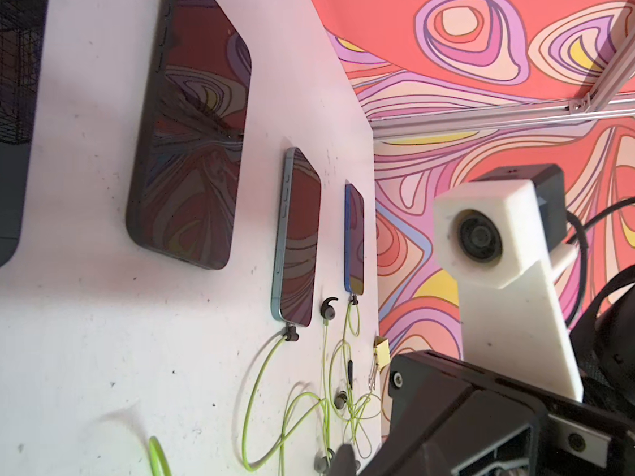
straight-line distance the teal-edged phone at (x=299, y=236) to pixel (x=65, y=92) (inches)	8
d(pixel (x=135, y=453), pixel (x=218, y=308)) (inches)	3
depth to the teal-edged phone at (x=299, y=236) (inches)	14
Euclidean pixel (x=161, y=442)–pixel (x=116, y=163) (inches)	5
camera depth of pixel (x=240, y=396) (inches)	10
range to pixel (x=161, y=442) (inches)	8
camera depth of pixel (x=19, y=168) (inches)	6
